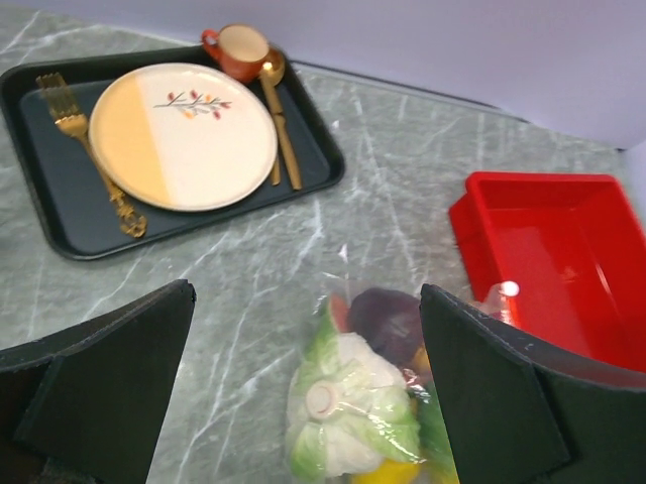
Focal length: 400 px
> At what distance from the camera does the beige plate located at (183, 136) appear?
Approx. 0.468 metres
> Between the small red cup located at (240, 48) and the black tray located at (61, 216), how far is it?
Approx. 0.288 metres
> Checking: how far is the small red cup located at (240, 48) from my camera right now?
Approx. 0.493 metres
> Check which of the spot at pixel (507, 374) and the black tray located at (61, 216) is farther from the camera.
The black tray located at (61, 216)
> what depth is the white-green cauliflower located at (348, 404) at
Approx. 0.323 metres
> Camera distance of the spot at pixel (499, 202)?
Approx. 0.573 metres
